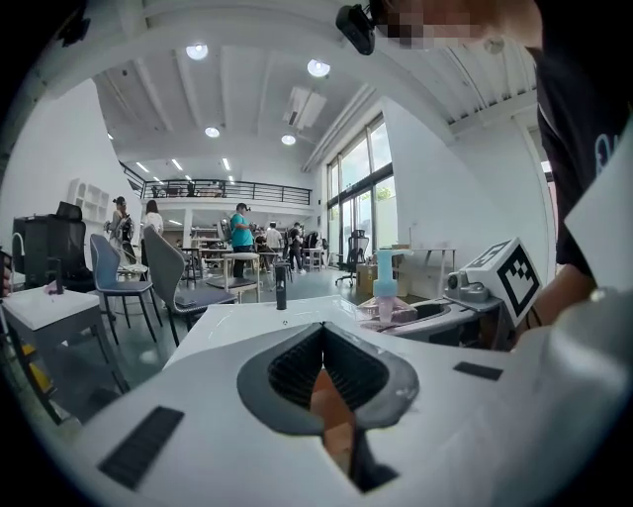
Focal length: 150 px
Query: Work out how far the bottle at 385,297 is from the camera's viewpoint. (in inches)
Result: 6.1 inches.
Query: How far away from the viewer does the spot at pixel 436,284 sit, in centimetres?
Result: Depth: 171.4 centimetres.
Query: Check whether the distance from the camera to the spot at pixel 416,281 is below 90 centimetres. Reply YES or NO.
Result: NO
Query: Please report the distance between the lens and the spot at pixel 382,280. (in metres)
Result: It's roughly 0.159 metres from the lens.
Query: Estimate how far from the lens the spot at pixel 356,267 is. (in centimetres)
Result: Looks like 264.1 centimetres.
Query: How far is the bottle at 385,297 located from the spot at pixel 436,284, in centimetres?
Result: Around 223.8 centimetres, point to point.
